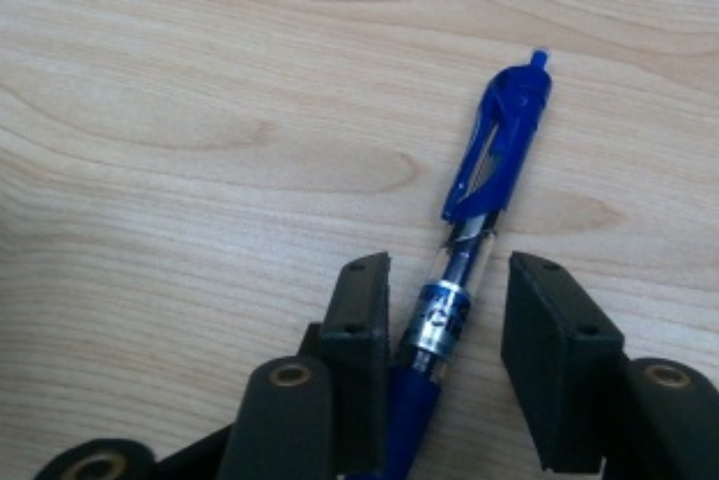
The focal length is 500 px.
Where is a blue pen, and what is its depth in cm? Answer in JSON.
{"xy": [515, 95], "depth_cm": 11.8}
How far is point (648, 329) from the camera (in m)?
0.112
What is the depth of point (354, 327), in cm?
7.2
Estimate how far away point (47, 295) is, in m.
0.117
